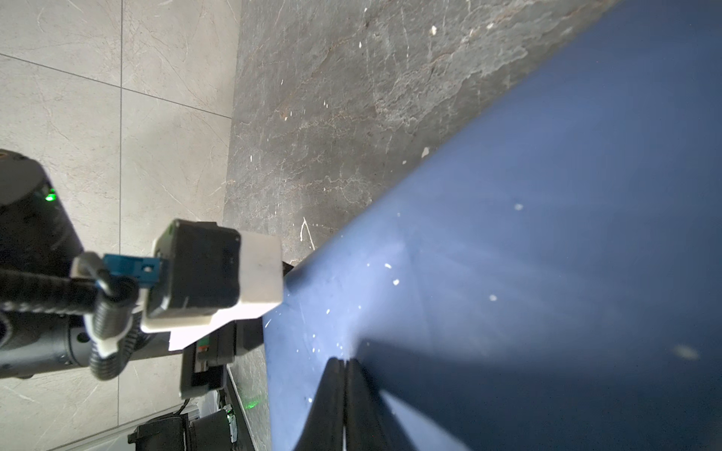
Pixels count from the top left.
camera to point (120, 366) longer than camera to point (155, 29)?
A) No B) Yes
A) No

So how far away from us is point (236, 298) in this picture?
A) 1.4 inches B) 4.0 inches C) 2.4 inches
B) 4.0 inches

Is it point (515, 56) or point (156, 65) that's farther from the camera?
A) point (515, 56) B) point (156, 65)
B) point (156, 65)

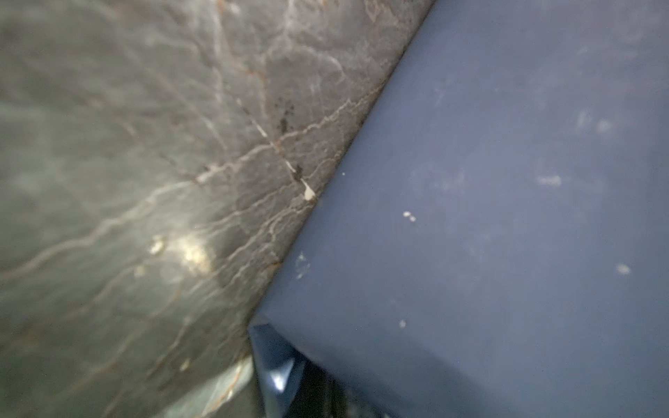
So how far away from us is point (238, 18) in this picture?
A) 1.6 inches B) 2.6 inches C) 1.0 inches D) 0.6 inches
A) 1.6 inches

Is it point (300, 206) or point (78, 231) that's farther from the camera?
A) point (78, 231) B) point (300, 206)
B) point (300, 206)

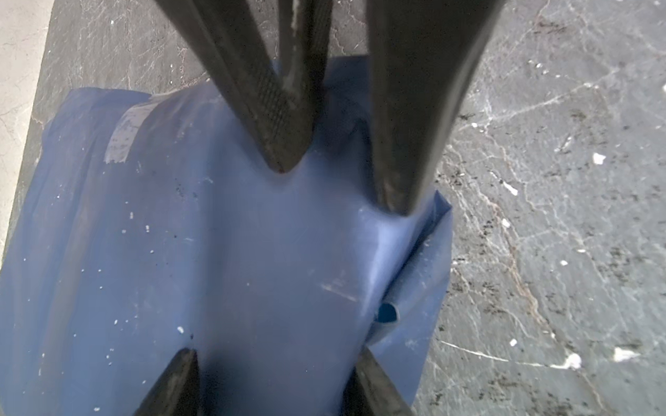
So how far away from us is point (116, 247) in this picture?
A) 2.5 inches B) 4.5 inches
B) 4.5 inches

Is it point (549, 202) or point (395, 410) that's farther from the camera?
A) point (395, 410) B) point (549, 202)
B) point (549, 202)

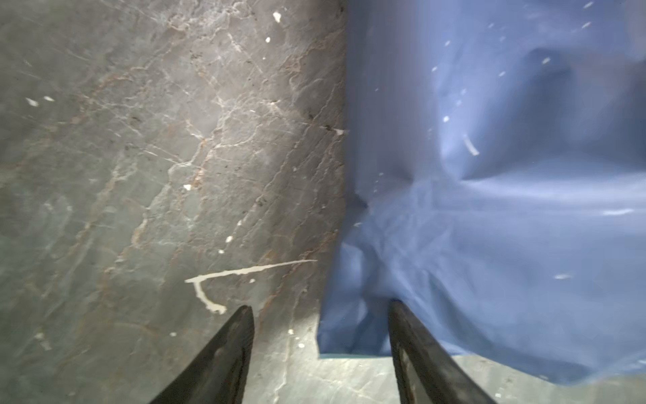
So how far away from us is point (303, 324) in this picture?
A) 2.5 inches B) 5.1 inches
B) 5.1 inches

